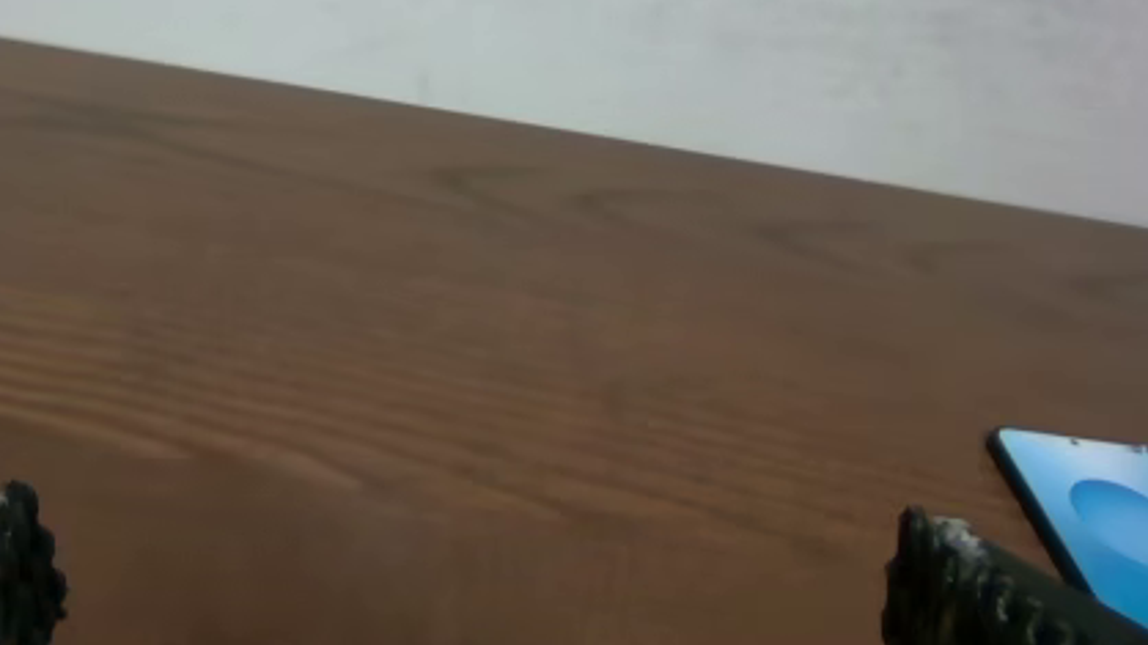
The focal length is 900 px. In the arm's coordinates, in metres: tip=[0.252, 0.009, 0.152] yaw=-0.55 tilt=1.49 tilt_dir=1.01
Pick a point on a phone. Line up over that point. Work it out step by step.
Phone: at (1135, 542)
Where the gripper would land: below the image
Error right in the image ≈ 0.279 m
Error up in the image ≈ 0.171 m
Image right, in the arm's axes = (cos(yaw), sin(yaw)) = (cos(-0.55), sin(-0.55)) = (0.853, -0.523)
Image up, in the arm's axes = (-sin(yaw), cos(yaw)) = (0.523, 0.853)
Move = error right × image right + error up × image up = 0.279 × (0.853, -0.523) + 0.171 × (0.523, 0.853) = (0.327, 0.000) m
Target = tip + move = (0.252, 0.009) + (0.327, 0.000) = (0.579, 0.009) m
Distance to move = √(0.327² + 0.000²) = 0.327 m
Lined up to begin with (within 0.02 m)? 0.327 ≥ 0.02, so no
